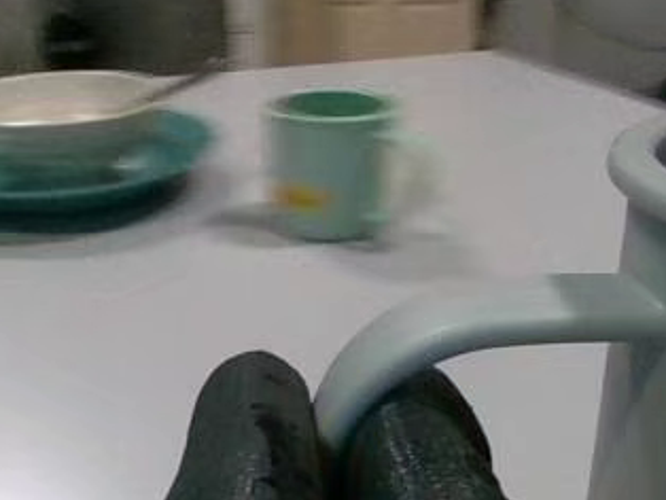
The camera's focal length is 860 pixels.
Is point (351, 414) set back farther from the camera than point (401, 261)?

No

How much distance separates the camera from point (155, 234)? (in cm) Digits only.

50.9

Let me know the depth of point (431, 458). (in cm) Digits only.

7.5

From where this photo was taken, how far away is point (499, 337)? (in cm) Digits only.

9.0

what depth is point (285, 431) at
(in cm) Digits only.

7.5

